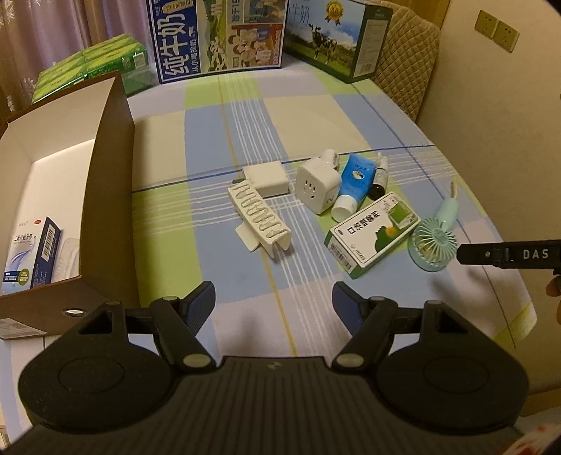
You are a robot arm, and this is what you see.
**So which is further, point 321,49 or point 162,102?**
point 321,49

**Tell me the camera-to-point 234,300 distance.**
25 cm

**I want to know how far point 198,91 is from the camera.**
46 cm

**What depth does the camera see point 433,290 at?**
27 cm

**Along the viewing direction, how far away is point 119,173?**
27 cm

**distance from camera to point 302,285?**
27 cm

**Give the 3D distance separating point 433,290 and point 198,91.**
53 cm

